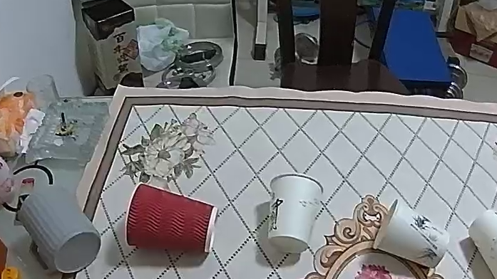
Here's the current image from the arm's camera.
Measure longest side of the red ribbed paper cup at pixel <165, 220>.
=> About 11 cm.
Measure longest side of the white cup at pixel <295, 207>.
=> About 10 cm.
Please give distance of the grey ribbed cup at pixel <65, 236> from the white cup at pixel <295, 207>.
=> Looks like 30 cm.
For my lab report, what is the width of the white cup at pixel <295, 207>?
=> Close to 6 cm.
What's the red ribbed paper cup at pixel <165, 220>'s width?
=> It's about 7 cm across.
